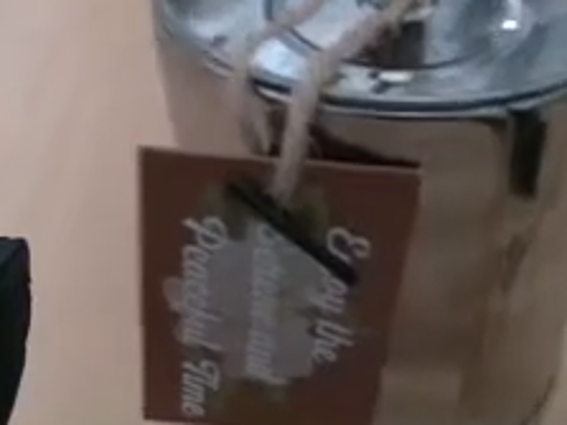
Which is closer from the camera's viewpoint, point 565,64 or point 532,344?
point 565,64

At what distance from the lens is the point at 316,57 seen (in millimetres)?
105

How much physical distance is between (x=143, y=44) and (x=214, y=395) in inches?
6.84

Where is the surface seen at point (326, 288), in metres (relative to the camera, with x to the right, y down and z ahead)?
(0.006, 0.010, 0.111)

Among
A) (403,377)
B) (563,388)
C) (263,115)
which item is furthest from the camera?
(563,388)

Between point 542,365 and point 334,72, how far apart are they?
0.077 m

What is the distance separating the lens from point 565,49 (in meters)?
0.109

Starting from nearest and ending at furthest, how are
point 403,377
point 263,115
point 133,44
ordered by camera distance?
point 263,115, point 403,377, point 133,44

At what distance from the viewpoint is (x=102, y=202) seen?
0.221 meters

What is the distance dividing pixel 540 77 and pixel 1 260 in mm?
69

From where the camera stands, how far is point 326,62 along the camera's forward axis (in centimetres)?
10.4

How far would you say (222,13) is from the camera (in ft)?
0.386

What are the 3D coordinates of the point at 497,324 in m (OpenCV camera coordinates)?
(0.032, 0.017, 0.127)

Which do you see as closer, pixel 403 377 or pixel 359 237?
pixel 359 237

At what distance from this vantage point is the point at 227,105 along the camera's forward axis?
4.05 inches

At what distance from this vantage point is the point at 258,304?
0.372 feet

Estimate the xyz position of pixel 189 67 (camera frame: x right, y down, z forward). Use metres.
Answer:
(-0.012, -0.019, 0.106)

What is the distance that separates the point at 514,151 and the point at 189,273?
45mm

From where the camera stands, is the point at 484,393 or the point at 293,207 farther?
the point at 484,393

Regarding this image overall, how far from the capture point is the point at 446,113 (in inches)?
3.83

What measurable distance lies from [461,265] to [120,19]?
0.678ft

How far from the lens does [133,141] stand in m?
0.238

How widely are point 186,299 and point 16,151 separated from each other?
14.2cm
